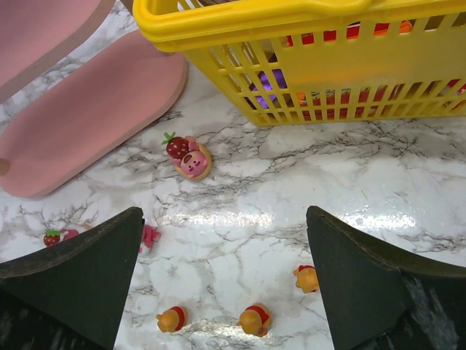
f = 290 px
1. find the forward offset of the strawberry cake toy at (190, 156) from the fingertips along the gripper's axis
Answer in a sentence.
The forward distance from the fingertips along the approach axis to the strawberry cake toy at (190, 156) is 19.2 cm.
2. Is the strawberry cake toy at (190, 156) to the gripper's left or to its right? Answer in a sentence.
The lateral correction needed for the strawberry cake toy at (190, 156) is to the left.
